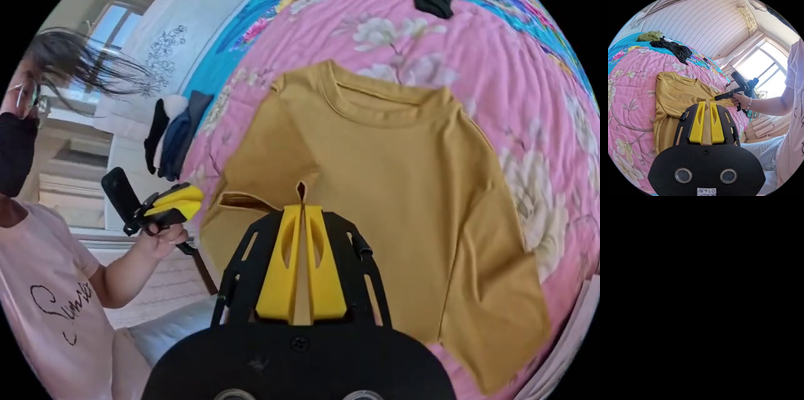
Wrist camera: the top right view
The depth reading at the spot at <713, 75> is 0.91 m.
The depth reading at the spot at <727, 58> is 2.00 m.
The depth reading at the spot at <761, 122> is 1.29 m.
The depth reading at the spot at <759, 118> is 1.36 m.
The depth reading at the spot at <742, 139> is 1.47 m.
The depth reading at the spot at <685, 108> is 0.27 m.
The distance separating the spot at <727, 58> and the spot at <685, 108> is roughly 2.45 m.
